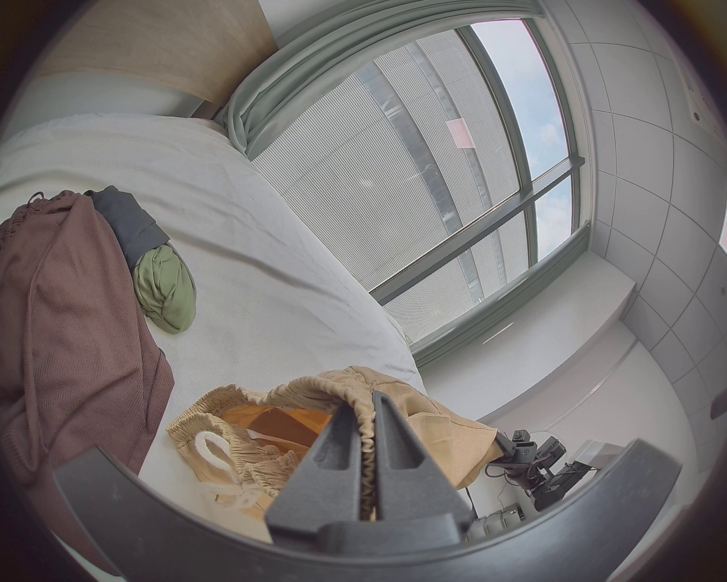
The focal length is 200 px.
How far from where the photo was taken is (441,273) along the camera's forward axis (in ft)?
5.047

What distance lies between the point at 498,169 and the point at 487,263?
0.805 m

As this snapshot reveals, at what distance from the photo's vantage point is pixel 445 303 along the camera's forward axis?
5.726 ft

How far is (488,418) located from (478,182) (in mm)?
2209

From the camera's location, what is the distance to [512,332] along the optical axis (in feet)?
5.874

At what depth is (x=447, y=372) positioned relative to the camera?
6.445 ft

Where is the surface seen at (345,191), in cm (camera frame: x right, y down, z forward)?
(-11.2, -62.4, 114.7)

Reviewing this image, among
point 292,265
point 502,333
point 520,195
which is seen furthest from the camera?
point 502,333

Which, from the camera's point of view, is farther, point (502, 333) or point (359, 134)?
point (502, 333)

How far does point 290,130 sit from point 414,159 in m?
0.772

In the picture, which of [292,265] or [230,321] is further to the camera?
[292,265]

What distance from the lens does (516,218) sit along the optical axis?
4.571 feet

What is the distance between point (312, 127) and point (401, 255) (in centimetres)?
106.6

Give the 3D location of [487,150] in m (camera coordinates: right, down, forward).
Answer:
(0.916, -1.034, 1.101)

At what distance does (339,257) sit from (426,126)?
3.483ft

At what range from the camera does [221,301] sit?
0.320 metres

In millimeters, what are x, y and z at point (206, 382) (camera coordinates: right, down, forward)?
(-222, 130, 216)

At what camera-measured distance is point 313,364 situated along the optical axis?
1.487 ft

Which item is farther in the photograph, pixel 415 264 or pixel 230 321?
pixel 415 264

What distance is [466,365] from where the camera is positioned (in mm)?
1894

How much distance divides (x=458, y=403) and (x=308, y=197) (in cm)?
224.5

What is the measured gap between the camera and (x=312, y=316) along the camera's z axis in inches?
22.75

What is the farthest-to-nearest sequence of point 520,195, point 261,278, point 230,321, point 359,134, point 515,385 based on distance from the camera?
1. point 515,385
2. point 520,195
3. point 359,134
4. point 261,278
5. point 230,321
